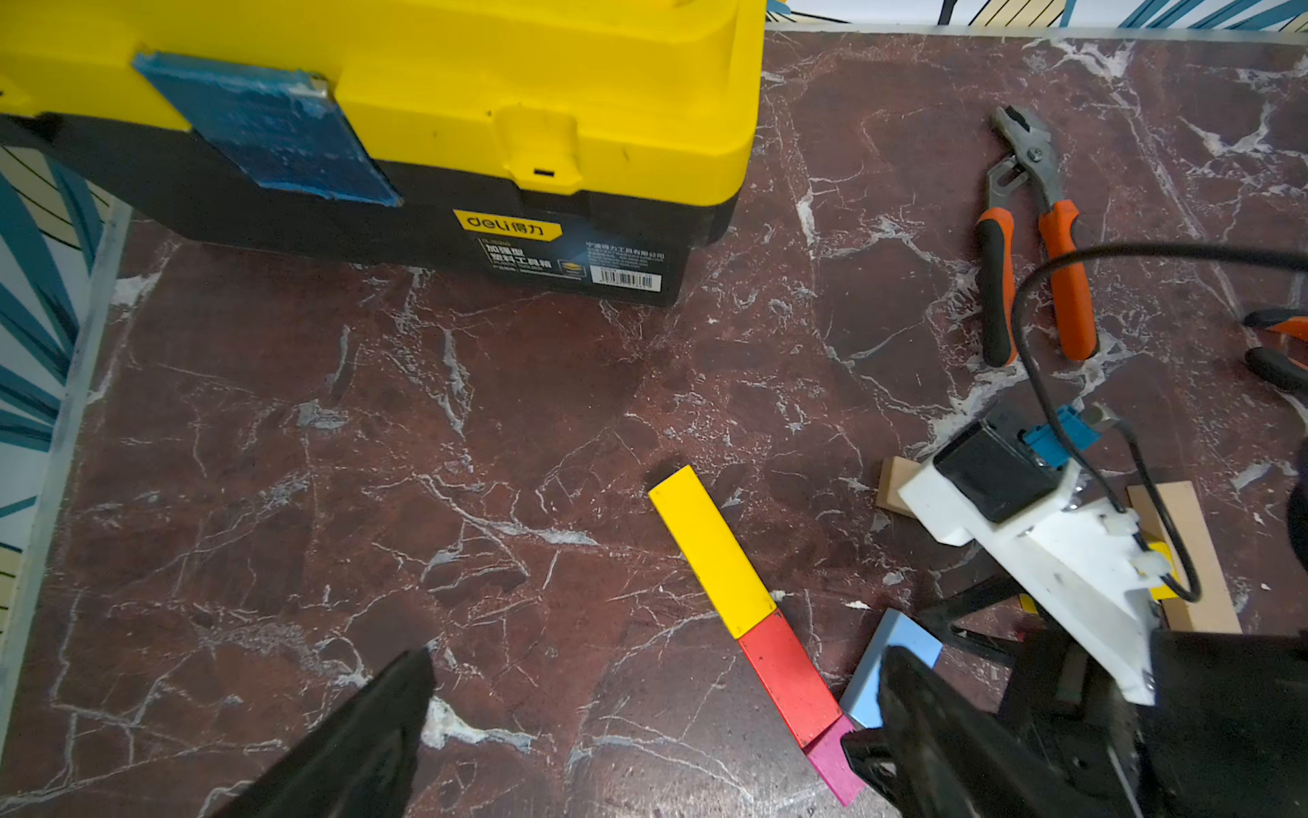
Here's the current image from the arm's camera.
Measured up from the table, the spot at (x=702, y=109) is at 16 centimeters.
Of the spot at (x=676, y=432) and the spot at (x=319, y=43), the spot at (x=319, y=43) is higher.
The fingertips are 18 centimeters off the table.
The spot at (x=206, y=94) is 15 centimeters above the table.
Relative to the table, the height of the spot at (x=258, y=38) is 16 centimeters.
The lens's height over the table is 29 centimeters.
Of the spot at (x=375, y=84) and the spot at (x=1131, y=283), the spot at (x=375, y=84) is higher.
